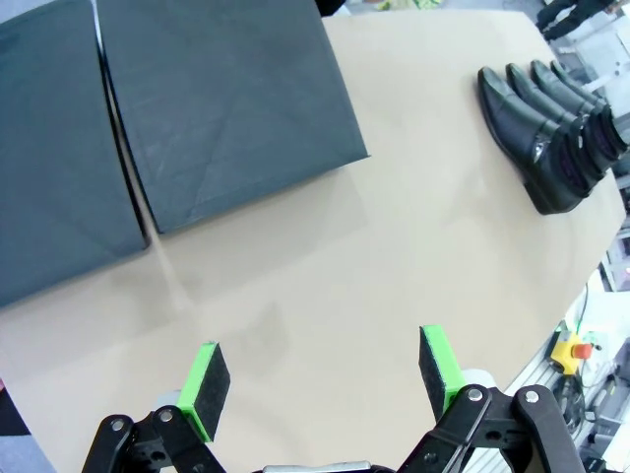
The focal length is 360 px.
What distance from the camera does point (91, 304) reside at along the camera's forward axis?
0.969 ft

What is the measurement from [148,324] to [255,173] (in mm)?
177

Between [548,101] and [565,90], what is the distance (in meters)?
0.13

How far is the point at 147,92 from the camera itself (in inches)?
10.29

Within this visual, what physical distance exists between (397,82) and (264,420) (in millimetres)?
461

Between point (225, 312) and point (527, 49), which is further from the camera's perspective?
point (527, 49)

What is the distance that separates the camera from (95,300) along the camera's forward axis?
0.978ft

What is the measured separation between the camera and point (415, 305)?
41.4cm

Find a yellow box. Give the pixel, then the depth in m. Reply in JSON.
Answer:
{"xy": [572, 349], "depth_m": 0.625}

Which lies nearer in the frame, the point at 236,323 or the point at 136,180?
the point at 136,180

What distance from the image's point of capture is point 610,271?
2.01m

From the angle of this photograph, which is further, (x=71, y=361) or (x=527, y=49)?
(x=527, y=49)

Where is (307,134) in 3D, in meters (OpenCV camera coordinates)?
(-0.009, -0.101, 0.324)

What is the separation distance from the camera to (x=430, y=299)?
0.42 metres

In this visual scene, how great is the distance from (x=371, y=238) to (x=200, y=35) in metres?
0.28

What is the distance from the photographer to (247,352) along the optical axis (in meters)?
0.34

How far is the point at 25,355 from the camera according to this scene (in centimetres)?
25.9

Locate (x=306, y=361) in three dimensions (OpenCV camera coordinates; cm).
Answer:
(-1.1, 12.4, 36.0)
